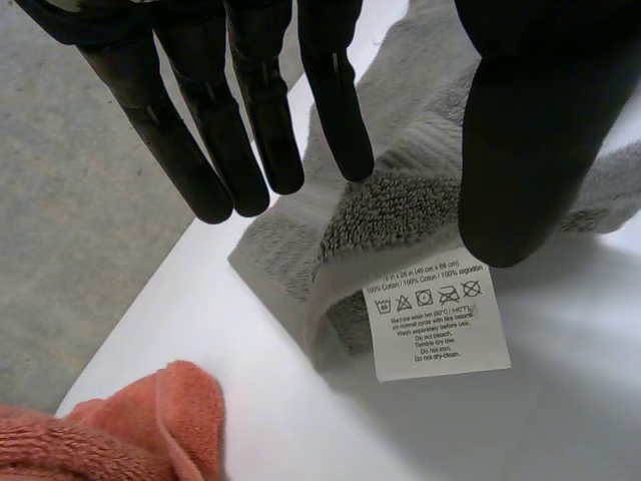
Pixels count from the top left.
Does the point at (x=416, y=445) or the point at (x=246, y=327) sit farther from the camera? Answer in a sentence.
The point at (x=246, y=327), it's more distant.

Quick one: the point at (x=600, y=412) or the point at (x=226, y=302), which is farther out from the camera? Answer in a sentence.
It would be the point at (x=226, y=302).

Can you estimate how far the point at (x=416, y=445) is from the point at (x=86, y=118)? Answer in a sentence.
It's about 54.8 centimetres.

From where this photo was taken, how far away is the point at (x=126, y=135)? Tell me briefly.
Maybe 53.4 centimetres.

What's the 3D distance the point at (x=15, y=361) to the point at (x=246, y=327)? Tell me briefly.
Roughly 41.6 centimetres.

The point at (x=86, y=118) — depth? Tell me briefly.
Looks like 50.7 centimetres.

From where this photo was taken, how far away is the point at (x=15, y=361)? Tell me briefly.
About 51.2 centimetres.

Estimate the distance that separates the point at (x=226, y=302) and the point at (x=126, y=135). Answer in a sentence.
My estimate is 32.9 centimetres.

